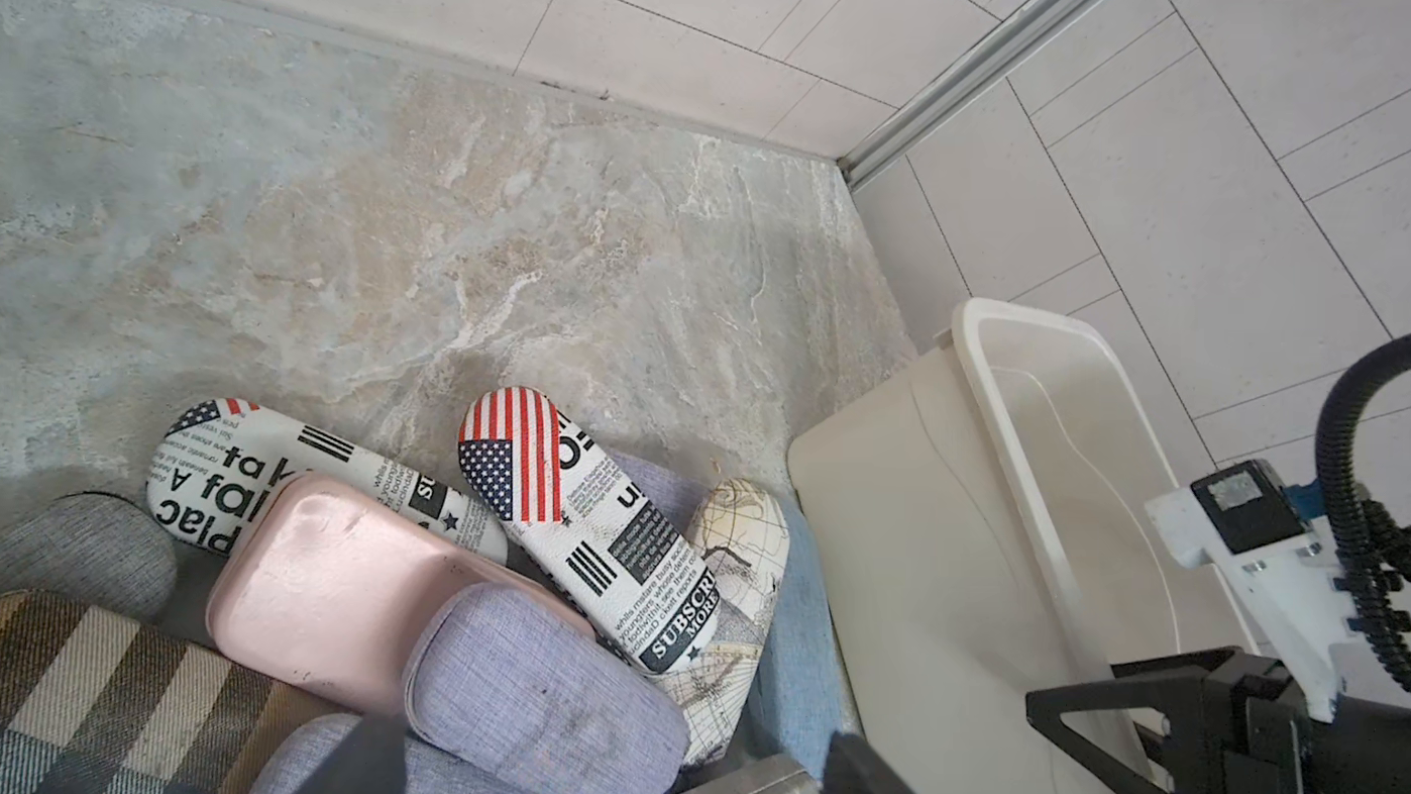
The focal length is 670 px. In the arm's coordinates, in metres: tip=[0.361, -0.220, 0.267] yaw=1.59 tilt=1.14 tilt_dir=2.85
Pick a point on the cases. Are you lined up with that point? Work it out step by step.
Cases: pixel (350, 609)
Spot straight below the gripper: (275, 789)
Error right in the image ≈ 0.005 m
Error up in the image ≈ 0.057 m
Image right, in the arm's axes = (cos(yaw), sin(yaw)) = (cos(1.59), sin(1.59)) = (-0.019, 1.000)
Image up, in the arm's axes = (-sin(yaw), cos(yaw)) = (-1.000, -0.019)
Move = error right · image right + error up · image up = 0.005 · (-0.019, 1.000) + 0.057 · (-1.000, -0.019) = (-0.057, 0.004) m
New position = tip + move = (0.361, -0.220) + (-0.057, 0.004) = (0.304, -0.216) m
Distance to move = √((-0.057)² + 0.004²) = 0.057 m
Lined up (within 0.02 m)? 0.057 ≥ 0.02, so no
